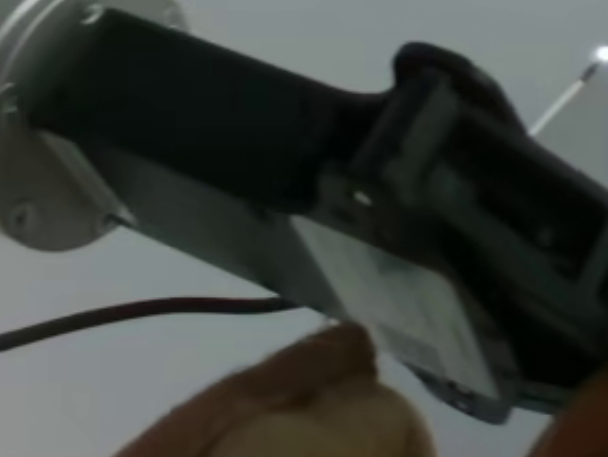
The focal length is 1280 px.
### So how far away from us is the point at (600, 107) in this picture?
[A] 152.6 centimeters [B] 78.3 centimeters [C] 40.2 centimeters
B

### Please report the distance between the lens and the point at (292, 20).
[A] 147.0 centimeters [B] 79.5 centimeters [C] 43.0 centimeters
B

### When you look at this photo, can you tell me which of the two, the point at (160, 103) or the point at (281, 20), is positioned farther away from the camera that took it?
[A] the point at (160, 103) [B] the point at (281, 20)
B

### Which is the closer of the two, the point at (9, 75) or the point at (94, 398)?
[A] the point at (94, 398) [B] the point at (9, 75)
B

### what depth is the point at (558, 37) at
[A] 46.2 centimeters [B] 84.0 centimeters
B

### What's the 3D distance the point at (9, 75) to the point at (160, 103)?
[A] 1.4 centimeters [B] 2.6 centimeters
B

